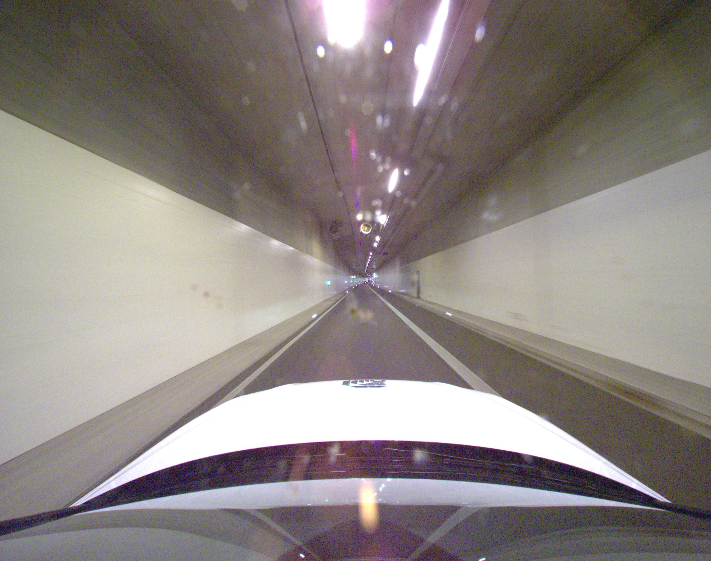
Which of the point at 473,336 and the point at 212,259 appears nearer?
the point at 212,259

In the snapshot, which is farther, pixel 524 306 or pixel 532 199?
pixel 524 306

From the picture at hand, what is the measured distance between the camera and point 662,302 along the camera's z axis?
3.96m

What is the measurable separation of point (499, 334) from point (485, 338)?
619mm

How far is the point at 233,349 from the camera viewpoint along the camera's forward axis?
6099mm

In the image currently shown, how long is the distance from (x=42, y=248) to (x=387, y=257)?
4036 centimetres

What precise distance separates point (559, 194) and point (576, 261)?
1550 mm

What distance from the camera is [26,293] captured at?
2449mm

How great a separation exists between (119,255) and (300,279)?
9.68 metres

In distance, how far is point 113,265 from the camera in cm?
332

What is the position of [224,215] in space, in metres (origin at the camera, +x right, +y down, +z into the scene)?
(-3.09, -1.43, 6.04)

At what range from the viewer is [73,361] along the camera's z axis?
9.20 ft

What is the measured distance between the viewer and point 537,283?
6803 millimetres

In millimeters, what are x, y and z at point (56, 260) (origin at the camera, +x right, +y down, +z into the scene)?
(-3076, -183, 2690)

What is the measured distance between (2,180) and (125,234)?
1206mm

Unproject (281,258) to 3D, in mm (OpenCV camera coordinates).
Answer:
(-3004, -753, 10153)

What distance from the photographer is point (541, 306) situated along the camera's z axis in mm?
6711

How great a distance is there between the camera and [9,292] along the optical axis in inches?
91.6

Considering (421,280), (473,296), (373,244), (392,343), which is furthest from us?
(373,244)

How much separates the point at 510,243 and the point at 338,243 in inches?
891

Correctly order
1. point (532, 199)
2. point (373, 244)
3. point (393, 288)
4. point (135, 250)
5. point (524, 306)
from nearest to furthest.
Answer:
point (135, 250) → point (532, 199) → point (524, 306) → point (373, 244) → point (393, 288)

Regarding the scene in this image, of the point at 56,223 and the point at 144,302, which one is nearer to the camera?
the point at 56,223

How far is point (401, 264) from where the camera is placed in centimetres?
3056
